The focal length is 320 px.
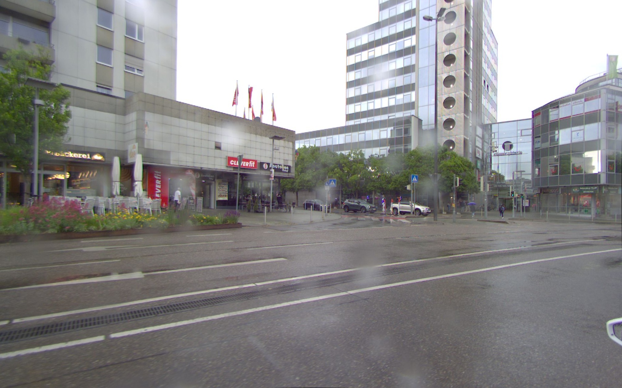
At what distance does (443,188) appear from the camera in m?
45.8

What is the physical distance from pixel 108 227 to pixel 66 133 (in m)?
14.1

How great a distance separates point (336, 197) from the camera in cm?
7141

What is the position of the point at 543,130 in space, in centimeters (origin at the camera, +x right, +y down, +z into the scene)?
(3457, -956, 4788)

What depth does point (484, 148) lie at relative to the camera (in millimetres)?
24371

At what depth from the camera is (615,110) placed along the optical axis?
4230cm

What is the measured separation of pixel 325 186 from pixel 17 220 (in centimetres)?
2016

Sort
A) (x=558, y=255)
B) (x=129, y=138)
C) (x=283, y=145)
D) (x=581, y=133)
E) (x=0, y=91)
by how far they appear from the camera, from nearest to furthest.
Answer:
1. (x=558, y=255)
2. (x=0, y=91)
3. (x=129, y=138)
4. (x=283, y=145)
5. (x=581, y=133)

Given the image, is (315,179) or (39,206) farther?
(315,179)

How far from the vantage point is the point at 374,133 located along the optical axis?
6361 cm

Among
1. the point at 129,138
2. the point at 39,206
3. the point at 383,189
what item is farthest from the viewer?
the point at 383,189

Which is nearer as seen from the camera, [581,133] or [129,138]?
[129,138]

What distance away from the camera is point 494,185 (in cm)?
5992

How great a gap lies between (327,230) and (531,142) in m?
52.5

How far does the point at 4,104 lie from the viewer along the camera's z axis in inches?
631

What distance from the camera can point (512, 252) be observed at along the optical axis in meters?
8.57

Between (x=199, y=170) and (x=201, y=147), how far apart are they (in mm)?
2134

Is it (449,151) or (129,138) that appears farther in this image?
(449,151)

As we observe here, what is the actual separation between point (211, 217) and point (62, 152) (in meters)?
10.6

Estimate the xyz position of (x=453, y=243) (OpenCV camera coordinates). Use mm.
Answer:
(4439, 1453, 10116)

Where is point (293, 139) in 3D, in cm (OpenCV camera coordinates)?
(-207, -561, 3281)

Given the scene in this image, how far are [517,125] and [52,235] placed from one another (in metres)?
67.6

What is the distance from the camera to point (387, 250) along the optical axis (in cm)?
843
